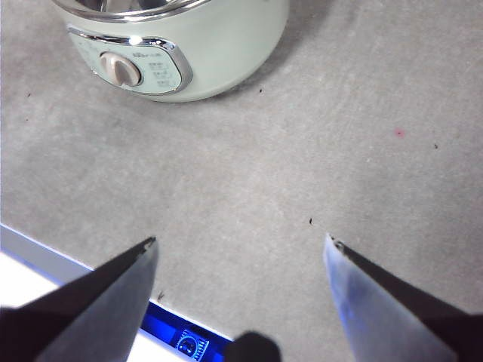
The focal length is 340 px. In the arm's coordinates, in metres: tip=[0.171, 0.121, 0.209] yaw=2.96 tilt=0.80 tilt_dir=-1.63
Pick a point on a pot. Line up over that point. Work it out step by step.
Pot: at (174, 45)
Spot straight below the gripper: (271, 295)
Error right in the image ~ -0.076 m
Error up in the image ~ 0.200 m
Image right, in the arm's axes = (cos(yaw), sin(yaw)) = (cos(2.96), sin(2.96)) = (-0.984, 0.181)
Image up, in the arm's axes = (-sin(yaw), cos(yaw)) = (-0.181, -0.984)
Move = error right * image right + error up * image up = -0.076 * (-0.984, 0.181) + 0.200 * (-0.181, -0.984) = (0.039, -0.211) m
Goal = tip + move = (0.171, 0.121) + (0.039, -0.211) = (0.210, -0.090) m
Length of the move = sqrt(0.039**2 + (-0.211)**2) = 0.215 m
Lined up already (within 0.02 m)? 0.215 >= 0.02, so no
